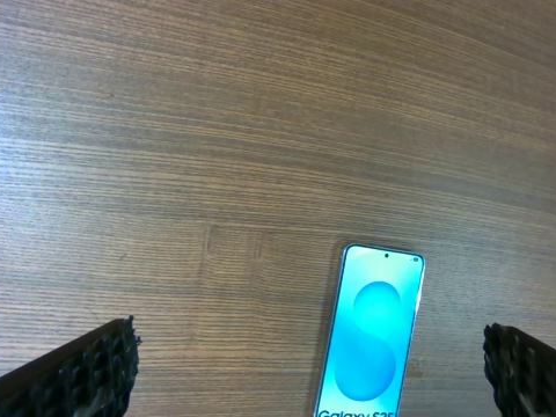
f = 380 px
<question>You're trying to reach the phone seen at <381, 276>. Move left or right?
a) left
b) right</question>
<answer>b</answer>
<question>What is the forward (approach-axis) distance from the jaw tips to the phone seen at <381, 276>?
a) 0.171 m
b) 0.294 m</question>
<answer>a</answer>
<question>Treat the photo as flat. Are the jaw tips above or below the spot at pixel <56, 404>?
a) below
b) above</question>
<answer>b</answer>
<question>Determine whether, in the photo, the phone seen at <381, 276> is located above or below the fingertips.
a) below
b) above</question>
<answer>b</answer>
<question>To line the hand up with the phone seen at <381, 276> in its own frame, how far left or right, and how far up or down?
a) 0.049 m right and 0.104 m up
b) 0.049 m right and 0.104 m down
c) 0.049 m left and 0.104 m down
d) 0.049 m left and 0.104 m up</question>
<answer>b</answer>
